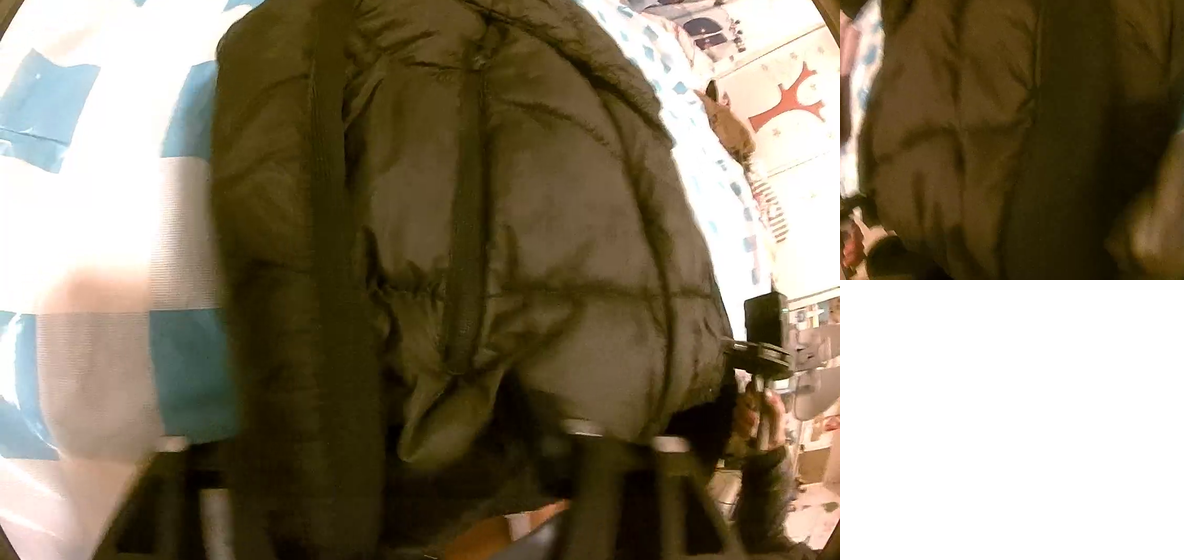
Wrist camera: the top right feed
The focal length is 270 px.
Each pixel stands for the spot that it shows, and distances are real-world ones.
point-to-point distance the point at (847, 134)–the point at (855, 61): 8 in
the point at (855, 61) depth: 24 in
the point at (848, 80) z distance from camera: 24 in
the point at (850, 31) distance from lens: 23 in
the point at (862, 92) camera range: 22 in
